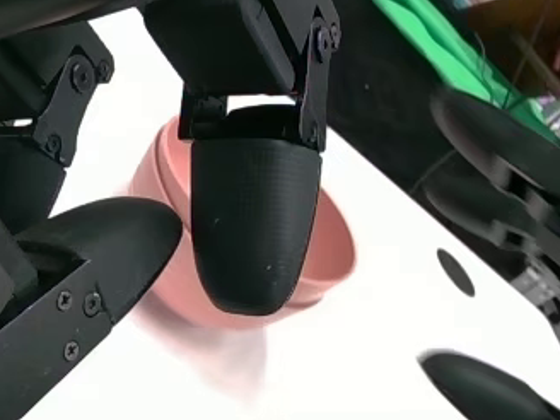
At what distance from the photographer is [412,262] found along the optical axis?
0.633m

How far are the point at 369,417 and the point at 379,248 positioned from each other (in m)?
0.203

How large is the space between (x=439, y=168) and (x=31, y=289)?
0.922 metres

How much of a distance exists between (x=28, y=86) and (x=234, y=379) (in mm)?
239

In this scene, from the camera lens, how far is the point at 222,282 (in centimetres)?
14.4

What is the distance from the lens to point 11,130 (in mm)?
139

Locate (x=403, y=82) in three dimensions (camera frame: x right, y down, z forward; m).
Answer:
(0.167, -0.173, 0.913)

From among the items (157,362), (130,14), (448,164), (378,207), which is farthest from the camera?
(448,164)

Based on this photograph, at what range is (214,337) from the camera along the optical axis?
35.4cm

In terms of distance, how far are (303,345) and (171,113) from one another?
0.179 meters

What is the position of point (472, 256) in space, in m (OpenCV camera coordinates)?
(0.213, 0.051, 0.777)

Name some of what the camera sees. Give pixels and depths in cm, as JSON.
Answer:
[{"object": "pink bowl", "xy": [332, 248], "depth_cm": 38.8}]

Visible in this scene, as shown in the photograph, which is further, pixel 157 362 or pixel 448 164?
pixel 448 164

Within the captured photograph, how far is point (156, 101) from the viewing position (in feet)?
1.505

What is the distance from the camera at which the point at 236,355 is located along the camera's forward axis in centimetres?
35.8

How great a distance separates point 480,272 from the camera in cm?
76.6

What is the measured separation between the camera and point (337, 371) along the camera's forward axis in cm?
42.3

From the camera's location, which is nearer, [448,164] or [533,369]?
[533,369]
